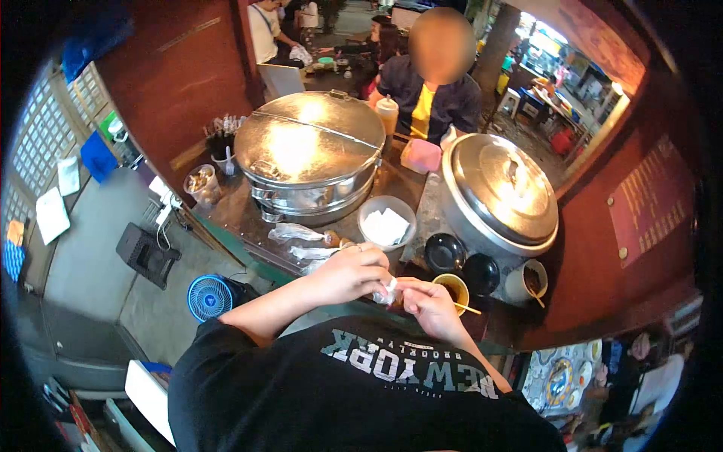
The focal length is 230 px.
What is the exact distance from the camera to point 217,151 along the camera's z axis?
62.4 centimetres

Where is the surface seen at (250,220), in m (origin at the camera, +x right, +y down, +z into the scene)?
(-0.325, -0.051, 0.637)

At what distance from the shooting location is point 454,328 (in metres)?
0.328

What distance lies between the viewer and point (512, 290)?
57.1 centimetres

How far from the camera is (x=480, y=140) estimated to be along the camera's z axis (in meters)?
0.585

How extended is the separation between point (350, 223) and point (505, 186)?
442mm

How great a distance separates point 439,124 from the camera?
33.58 inches

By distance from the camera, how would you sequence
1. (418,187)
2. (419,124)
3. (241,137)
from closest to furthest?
1. (241,137)
2. (418,187)
3. (419,124)

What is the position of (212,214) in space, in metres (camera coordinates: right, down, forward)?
(-0.470, -0.074, 0.635)

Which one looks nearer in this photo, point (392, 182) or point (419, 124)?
point (392, 182)

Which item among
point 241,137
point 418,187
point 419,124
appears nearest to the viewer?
point 241,137

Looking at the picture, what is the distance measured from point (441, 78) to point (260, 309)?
3.101 feet

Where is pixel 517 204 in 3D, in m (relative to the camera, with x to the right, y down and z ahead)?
(0.397, -0.083, 0.478)

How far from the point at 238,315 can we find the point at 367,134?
1.613 feet

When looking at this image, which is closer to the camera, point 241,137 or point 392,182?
point 241,137

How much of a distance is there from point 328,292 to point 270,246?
36.0 cm

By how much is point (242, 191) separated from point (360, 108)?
450 mm

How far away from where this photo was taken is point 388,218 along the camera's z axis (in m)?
1.233

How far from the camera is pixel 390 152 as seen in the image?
0.780 metres

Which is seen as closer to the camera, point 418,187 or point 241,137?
point 241,137

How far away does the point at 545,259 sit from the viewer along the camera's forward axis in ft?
1.822

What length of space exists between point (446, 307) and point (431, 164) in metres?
0.552

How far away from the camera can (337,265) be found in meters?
0.326
